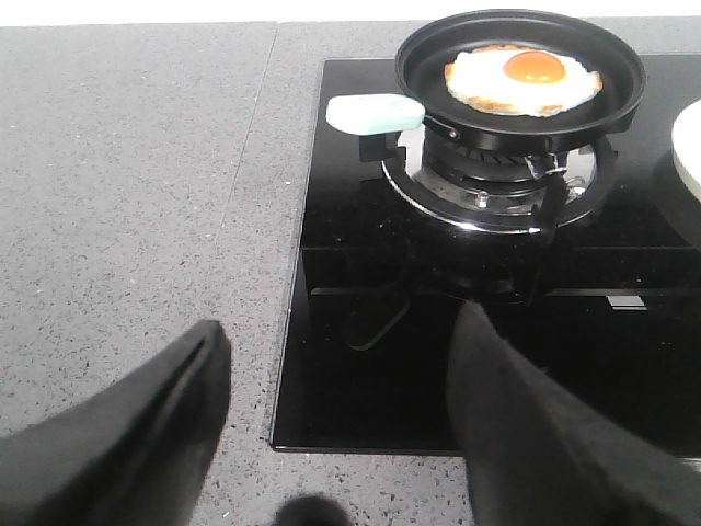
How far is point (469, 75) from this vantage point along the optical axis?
0.389 m

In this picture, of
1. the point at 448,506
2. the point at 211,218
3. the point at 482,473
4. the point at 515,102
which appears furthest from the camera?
the point at 211,218

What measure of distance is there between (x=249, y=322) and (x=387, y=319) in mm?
86

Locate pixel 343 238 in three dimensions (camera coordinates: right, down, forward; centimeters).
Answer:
(-0.6, 0.0, 38.1)

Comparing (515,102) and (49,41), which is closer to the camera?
(515,102)

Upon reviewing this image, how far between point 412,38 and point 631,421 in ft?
0.947

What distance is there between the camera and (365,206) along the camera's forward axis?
0.403 meters

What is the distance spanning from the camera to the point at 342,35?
61.1cm

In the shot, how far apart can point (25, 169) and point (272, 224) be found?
0.228 meters

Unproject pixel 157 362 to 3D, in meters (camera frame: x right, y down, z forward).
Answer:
(-0.034, 0.021, 0.093)

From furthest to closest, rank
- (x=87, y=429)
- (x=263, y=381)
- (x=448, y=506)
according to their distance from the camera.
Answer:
(x=263, y=381) > (x=448, y=506) > (x=87, y=429)

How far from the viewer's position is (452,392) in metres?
0.120

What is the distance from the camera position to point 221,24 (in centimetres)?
64.0

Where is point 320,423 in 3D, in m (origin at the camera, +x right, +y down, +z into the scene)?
(-0.016, 0.098, 0.284)

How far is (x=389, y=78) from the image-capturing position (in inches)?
21.11

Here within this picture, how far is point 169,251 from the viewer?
1.252 feet

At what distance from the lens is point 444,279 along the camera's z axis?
349mm

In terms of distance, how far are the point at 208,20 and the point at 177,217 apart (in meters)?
0.348

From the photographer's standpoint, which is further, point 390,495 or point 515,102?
point 515,102

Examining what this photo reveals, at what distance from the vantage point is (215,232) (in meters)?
0.393

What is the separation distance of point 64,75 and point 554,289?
528 millimetres

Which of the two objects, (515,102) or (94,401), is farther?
(515,102)

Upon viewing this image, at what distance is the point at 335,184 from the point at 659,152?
10.27 inches
